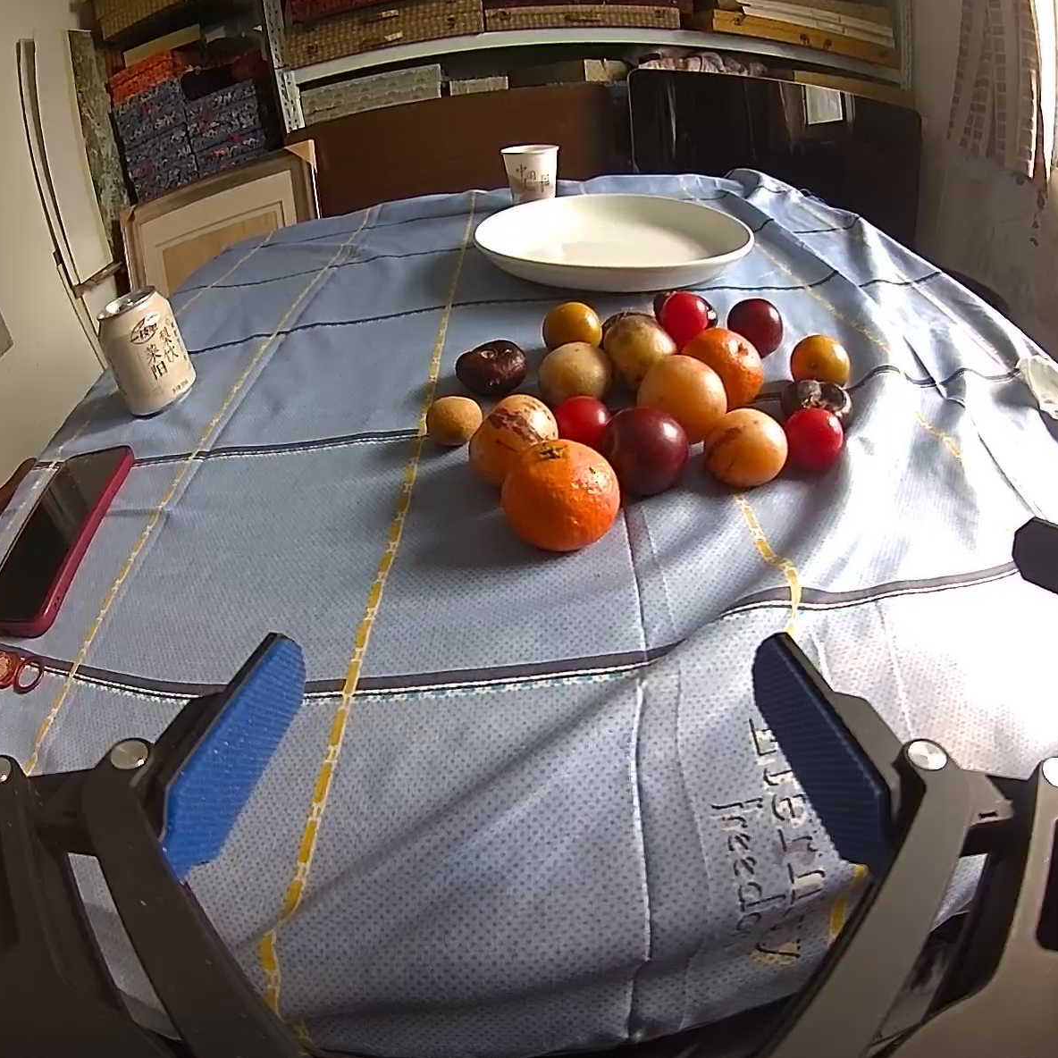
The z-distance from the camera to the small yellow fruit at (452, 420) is 11 in.
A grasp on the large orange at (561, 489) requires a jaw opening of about 2 in.
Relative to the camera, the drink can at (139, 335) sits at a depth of 13 in.
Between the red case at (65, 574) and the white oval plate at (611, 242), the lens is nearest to the red case.
